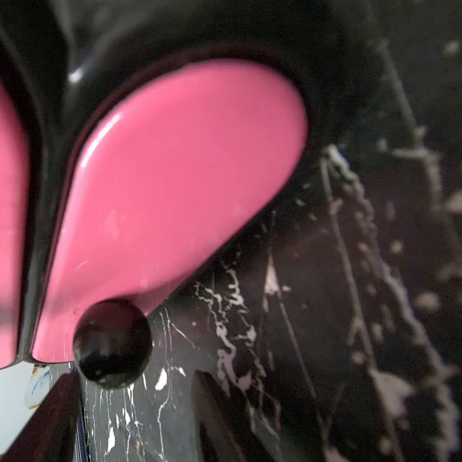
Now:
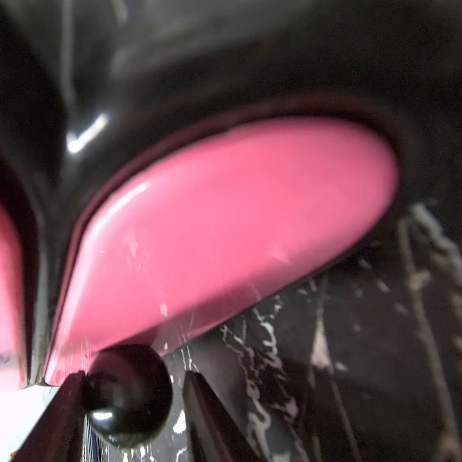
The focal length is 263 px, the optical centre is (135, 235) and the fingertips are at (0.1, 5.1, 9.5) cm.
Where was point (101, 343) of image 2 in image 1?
[87, 299]
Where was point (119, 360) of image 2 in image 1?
[104, 309]
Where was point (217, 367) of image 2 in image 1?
[192, 320]
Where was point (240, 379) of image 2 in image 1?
[211, 323]
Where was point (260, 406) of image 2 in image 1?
[227, 341]
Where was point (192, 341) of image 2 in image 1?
[170, 304]
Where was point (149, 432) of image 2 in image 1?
[131, 372]
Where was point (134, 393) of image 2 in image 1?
[117, 339]
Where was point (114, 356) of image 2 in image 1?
[100, 307]
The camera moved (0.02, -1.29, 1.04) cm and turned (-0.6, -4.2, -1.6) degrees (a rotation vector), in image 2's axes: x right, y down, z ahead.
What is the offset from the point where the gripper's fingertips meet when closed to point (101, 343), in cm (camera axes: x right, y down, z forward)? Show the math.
Match in image 1: (87, 299)
Lens distortion: small
Corrected for the turn = (87, 299) rotated by (0.6, 4.2, 1.6) degrees = (105, 294)
Shift in y = 294 - 343 = -49 px
Pixels from centre = 294 - 235 = 59 px
Depth = (focal length * move down - pixels from centre * move ahead) / shift = (263 * (-1.29) - 59 * 1.04) / (-49) = (-339.27 - 61.36) / (-49) = -400.63 / (-49) = 8.2 cm
Right of the camera ≈ -1.1 cm
Down from the camera ≈ 3.1 cm
From the fingertips = (right, down, depth) - fingertips = (-1.1, 3.1, 8.2) - (0.1, 5.1, 9.5) = (-1.2, -2.0, -1.3) cm
Between the fingers? no
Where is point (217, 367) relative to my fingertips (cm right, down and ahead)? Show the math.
Match in image 1: (192, 320)
Lens distortion: small
Corrected for the turn = (192, 320) rotated by (0.6, 4.2, 1.6) degrees = (210, 320)
Shift in y = 320 - 367 = -47 px
Pixels from centre = 320 - 235 = 85 px
Depth = (focal length * move down - pixels from centre * move ahead) / shift = (263 * (-1.29) - 85 * 1.04) / (-47) = (-339.27 - 88.4) / (-47) = -427.67 / (-47) = 9.1 cm
Right of the camera ≈ 2.8 cm
Down from the camera ≈ 4.3 cm
From the fingertips = (right, down, depth) - fingertips = (2.8, 4.3, 9.1) - (0.1, 5.1, 9.5) = (2.7, -0.8, -0.4) cm
Between the fingers? maybe
